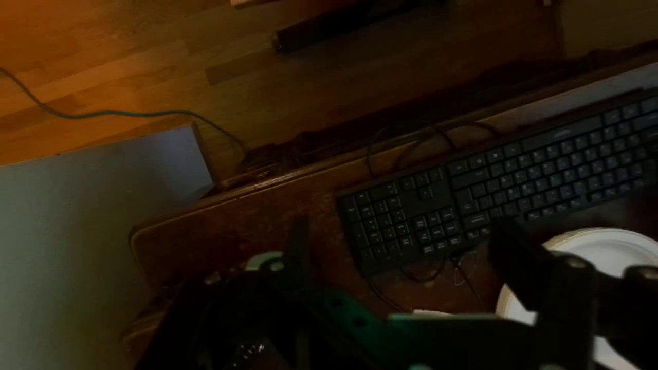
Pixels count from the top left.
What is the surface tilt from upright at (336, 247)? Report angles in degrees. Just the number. 90
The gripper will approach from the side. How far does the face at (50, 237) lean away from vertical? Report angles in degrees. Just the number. 0
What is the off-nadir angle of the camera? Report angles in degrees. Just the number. 11
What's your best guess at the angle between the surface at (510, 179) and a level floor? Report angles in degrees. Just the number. 1
